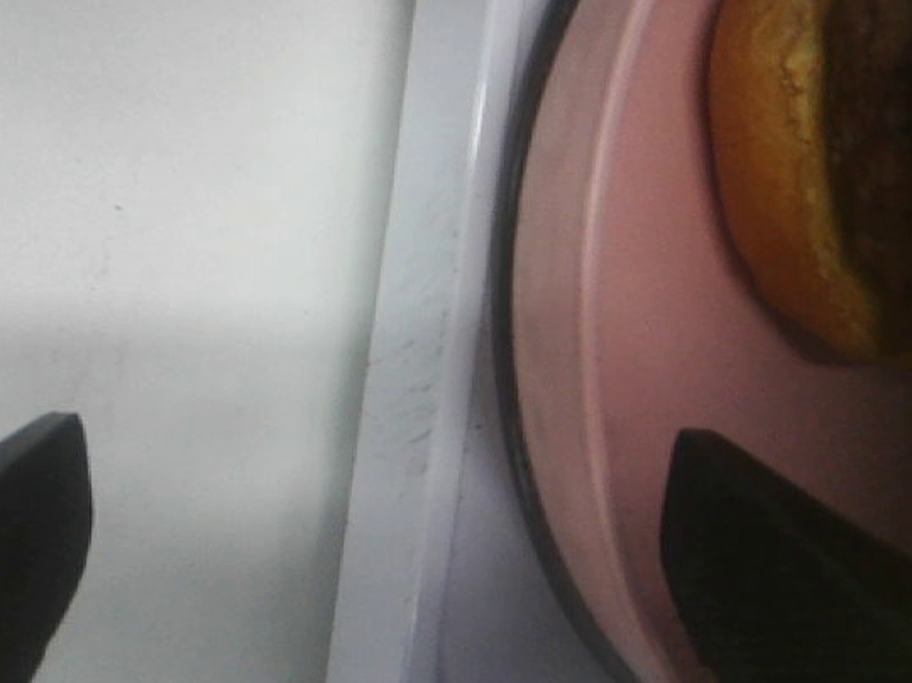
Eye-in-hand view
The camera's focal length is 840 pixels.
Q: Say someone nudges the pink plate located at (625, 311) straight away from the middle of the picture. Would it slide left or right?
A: right
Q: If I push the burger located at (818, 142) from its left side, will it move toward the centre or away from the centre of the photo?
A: away from the centre
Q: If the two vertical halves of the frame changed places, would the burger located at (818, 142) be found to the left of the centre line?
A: yes
